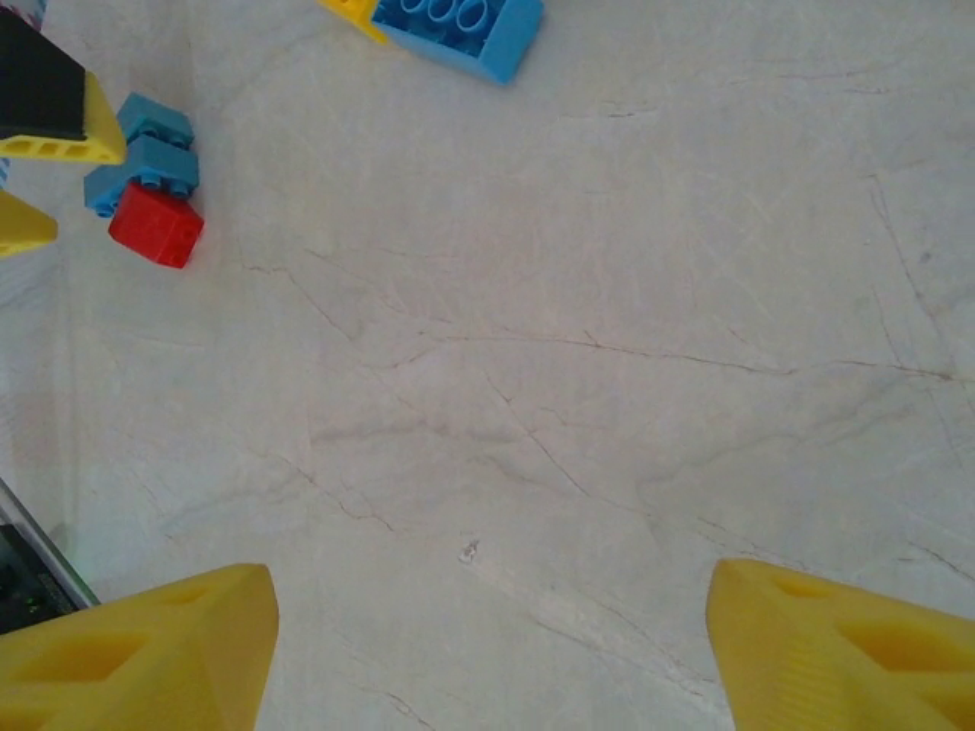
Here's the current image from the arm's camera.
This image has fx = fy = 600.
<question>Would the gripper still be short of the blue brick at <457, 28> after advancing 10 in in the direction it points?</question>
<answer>no</answer>
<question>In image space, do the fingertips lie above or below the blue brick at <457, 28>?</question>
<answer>below</answer>
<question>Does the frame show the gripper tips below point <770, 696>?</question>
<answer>no</answer>
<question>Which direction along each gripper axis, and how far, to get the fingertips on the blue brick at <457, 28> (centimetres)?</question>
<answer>1.1 cm to the left, 8.9 cm up and 19.6 cm forward</answer>
